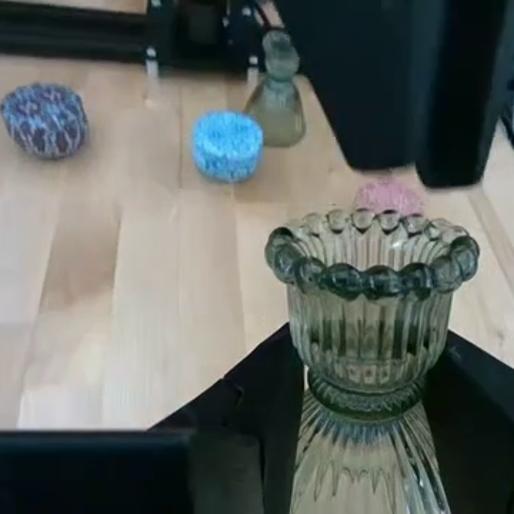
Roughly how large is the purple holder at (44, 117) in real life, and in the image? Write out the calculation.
Actual size ≈ 6.7 cm
Edge pixels: (44, 83), (44, 159)
Size in pixels = 159 − 83 = 76 px
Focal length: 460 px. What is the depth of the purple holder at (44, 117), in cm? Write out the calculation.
Distance = focal length × actual size / size in pixels = 460 × 6.7 / 76 = 40.6 cm
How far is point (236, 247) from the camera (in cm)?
38.9
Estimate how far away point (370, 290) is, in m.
0.08
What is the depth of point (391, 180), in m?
0.48
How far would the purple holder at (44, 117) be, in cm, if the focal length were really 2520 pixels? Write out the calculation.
Distance = focal length × actual size / size in pixels = 2520 × 6.7 / 76 = 222.2 cm
